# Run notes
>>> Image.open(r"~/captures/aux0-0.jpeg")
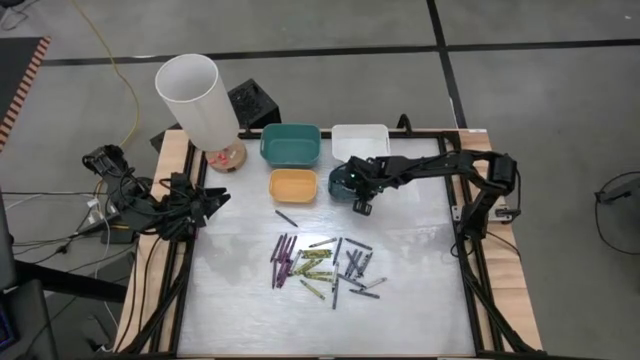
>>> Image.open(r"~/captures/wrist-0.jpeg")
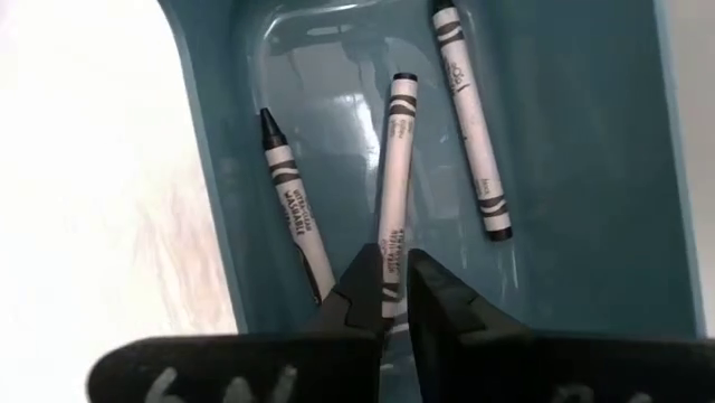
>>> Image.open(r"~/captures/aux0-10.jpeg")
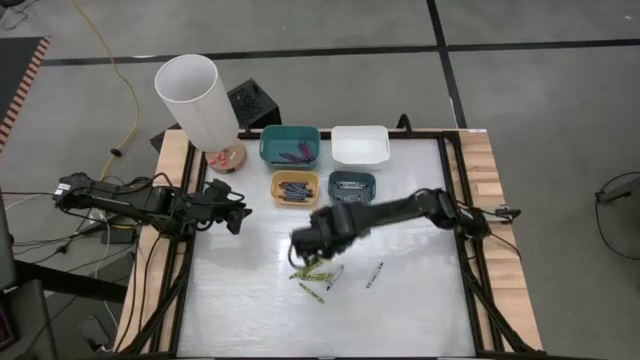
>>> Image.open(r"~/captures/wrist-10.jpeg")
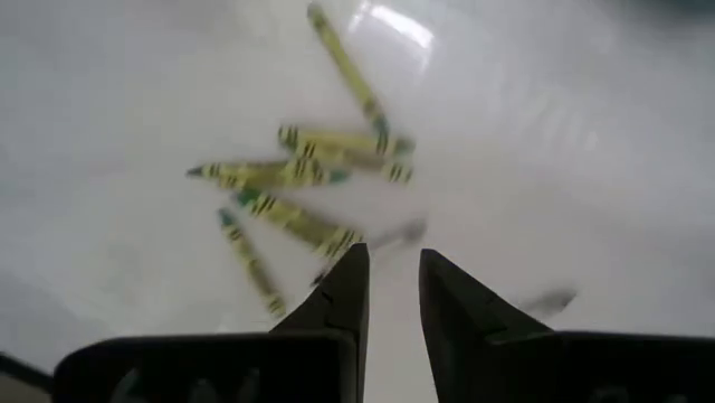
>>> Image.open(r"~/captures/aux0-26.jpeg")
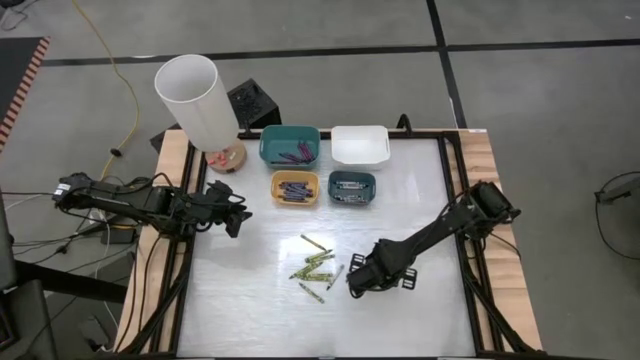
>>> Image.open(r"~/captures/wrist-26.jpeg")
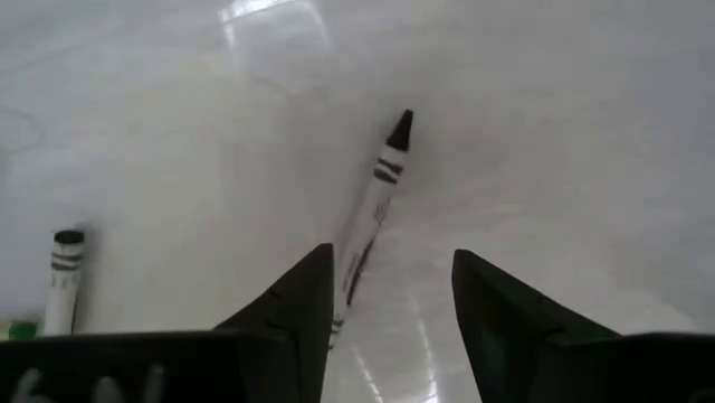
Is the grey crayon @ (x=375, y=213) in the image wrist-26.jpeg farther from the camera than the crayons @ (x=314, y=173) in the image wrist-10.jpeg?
no
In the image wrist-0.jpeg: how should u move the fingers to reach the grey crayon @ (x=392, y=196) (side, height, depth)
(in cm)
left by 0.1 centimetres, then up by 1.7 centimetres, then forward by 1.3 centimetres
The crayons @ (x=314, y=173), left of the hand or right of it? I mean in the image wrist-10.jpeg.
left
